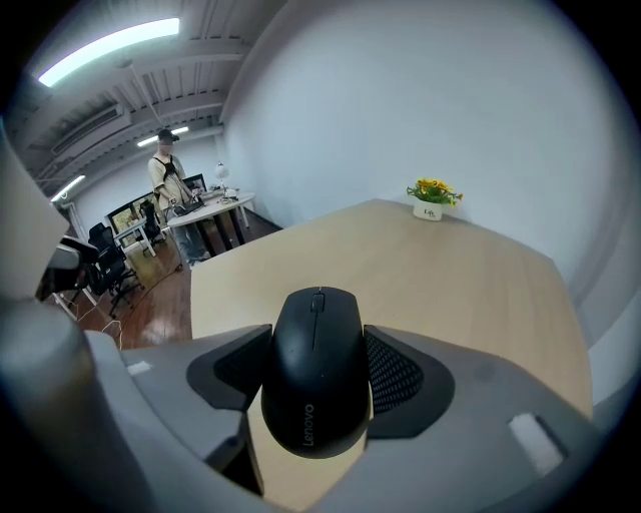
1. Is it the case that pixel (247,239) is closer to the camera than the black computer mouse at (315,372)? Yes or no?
no
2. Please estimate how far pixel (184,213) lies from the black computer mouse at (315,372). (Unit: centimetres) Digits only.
192.1
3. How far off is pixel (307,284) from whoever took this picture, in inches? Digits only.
12.4
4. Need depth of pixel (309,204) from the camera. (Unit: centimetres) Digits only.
153.6
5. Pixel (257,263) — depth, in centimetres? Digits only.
39.9
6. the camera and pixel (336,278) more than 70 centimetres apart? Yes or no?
no
